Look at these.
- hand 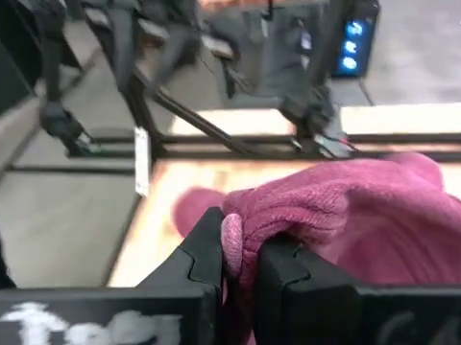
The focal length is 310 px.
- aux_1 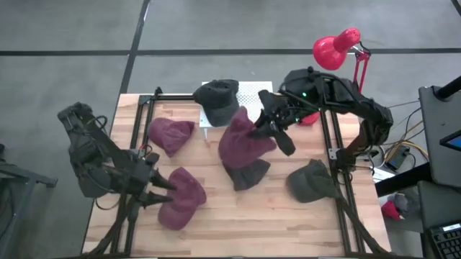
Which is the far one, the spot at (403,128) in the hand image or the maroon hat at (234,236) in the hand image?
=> the spot at (403,128) in the hand image
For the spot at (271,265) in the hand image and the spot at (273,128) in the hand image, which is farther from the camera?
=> the spot at (273,128) in the hand image
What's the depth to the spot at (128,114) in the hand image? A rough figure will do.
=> approximately 2.35 m
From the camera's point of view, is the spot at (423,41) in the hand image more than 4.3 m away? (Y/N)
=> N
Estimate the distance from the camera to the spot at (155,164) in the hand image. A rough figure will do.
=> approximately 0.78 m
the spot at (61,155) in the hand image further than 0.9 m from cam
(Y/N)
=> Y
